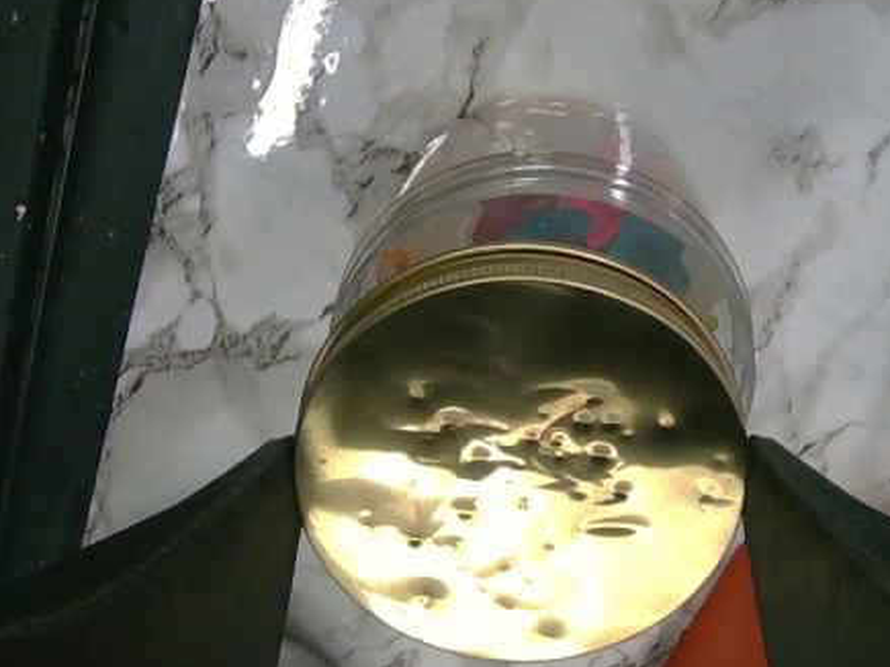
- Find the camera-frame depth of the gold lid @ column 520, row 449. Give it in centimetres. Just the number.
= 13.6
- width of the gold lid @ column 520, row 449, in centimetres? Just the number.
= 7.6
